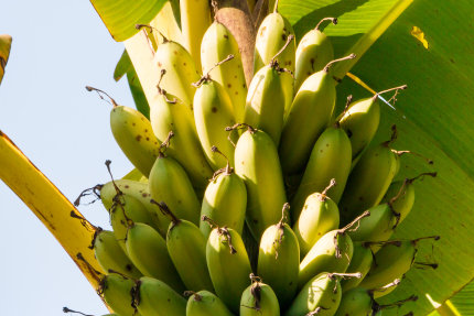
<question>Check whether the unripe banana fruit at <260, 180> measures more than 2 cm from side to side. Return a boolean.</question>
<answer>true</answer>
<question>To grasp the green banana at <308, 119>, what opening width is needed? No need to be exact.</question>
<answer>From the image, the width of the green banana at <308, 119> is estimated at 4 cm.</answer>
